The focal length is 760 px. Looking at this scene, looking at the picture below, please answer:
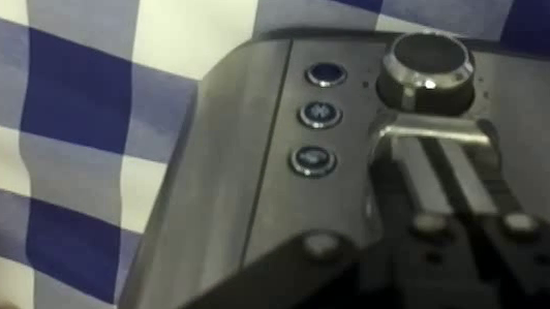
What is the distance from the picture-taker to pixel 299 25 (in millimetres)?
255

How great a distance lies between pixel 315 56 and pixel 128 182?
0.116 m

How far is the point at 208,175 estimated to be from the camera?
199 mm

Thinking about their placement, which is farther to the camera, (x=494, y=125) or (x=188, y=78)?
(x=188, y=78)

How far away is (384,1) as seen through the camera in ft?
0.801

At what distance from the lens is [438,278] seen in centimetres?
10.9

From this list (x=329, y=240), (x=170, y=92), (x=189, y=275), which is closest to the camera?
(x=329, y=240)

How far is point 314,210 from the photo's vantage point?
0.179 m

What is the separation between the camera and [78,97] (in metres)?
0.288

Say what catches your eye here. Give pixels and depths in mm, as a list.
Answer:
- round dial (428, 73): 196 mm
- shiny metal lever (434, 127): 180 mm
- toaster buttons (318, 116): 203 mm

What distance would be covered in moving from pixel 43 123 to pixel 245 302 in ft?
0.694

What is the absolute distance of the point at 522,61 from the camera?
0.220m

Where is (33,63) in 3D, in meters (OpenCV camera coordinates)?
(-0.090, -0.034, 0.284)

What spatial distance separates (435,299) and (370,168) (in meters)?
0.078

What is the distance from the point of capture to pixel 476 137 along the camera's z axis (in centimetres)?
17.6

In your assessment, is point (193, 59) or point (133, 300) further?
point (193, 59)

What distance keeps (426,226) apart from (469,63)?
8.6 centimetres

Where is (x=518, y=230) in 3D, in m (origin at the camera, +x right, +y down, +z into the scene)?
(0.041, 0.013, 0.127)
